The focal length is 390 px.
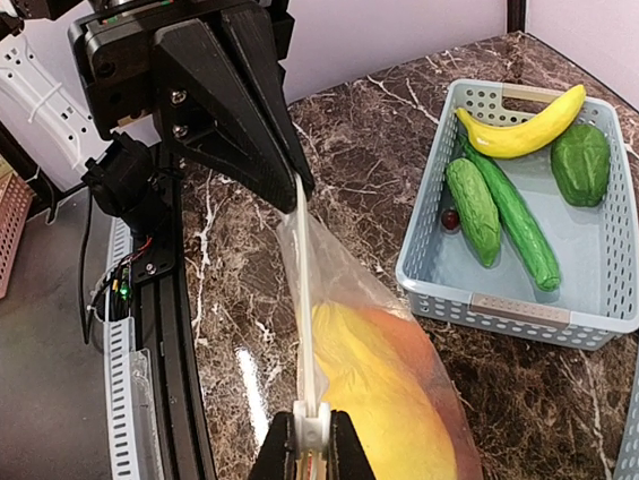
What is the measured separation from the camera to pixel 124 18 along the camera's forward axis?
0.113 meters

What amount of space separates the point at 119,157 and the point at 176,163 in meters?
0.198

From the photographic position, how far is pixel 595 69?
1.688ft

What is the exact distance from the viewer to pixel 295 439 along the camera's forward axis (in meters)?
0.086

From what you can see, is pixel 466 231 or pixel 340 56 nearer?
pixel 466 231

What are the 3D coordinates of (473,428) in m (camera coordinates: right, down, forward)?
(0.132, 0.162, 0.289)

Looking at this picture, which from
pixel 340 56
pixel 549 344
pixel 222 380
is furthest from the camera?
pixel 340 56

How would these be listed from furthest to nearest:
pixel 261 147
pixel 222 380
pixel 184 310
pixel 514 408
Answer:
1. pixel 184 310
2. pixel 222 380
3. pixel 514 408
4. pixel 261 147

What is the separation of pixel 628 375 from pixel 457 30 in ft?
2.123

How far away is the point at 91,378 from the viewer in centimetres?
39.8

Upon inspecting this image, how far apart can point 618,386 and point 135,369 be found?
1.642 ft

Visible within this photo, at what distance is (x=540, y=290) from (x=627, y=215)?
4.52 inches

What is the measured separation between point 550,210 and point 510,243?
2.80 inches

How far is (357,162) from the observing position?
0.504m

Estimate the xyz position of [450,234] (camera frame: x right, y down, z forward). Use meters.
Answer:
(0.142, -0.005, 0.403)

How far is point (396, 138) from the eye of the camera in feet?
1.689

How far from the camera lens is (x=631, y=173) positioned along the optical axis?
386mm

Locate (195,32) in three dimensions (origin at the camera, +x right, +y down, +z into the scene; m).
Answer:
(-0.044, -0.073, 0.119)

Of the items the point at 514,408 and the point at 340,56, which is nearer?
the point at 514,408

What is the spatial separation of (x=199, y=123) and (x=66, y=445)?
1.430 feet

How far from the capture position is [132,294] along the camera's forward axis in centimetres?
46.0

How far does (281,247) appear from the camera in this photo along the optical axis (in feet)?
1.477

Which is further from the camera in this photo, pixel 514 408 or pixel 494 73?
pixel 494 73
